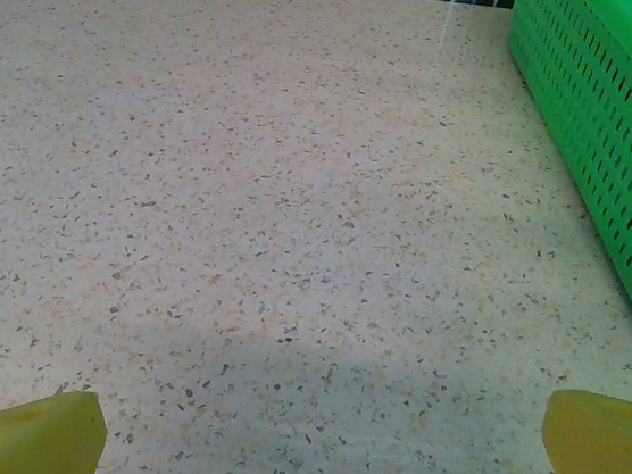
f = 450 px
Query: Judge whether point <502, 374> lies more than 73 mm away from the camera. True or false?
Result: True.
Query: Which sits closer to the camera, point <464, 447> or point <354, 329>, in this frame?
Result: Point <464, 447>.
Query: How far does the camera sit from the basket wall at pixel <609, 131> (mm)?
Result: 203 mm.
